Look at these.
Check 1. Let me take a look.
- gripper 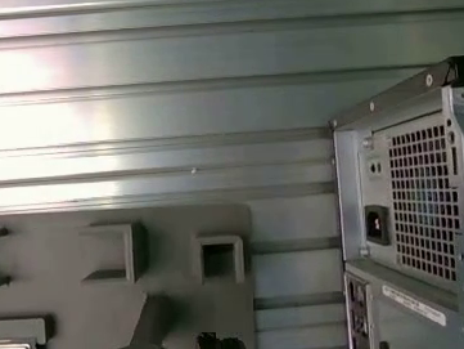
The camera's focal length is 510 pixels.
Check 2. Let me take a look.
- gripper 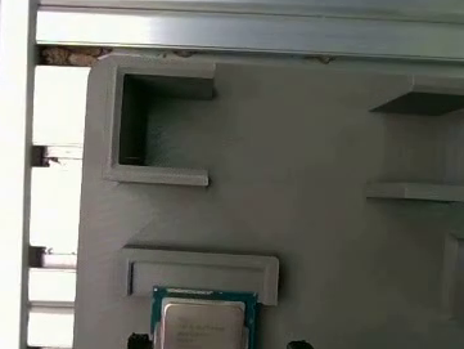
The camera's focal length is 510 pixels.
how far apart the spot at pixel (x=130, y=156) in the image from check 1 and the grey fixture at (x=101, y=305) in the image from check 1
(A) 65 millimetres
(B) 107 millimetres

B

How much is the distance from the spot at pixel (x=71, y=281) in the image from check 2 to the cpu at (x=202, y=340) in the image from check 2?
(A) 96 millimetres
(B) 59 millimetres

B

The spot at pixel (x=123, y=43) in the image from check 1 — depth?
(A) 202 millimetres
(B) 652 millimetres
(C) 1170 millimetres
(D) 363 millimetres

D

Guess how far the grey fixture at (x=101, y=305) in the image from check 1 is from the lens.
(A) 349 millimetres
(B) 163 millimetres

A

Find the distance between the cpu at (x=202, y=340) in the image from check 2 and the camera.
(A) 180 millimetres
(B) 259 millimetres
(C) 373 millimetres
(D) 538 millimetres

A

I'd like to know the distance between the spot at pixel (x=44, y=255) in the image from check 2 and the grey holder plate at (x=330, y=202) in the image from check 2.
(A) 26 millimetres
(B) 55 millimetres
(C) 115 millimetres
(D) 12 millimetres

C

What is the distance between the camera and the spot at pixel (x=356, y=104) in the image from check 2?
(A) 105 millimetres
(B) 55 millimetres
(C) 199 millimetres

C

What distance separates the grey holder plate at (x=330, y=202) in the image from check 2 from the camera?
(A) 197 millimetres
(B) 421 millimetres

A

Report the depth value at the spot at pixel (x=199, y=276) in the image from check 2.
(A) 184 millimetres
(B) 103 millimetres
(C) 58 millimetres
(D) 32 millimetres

A

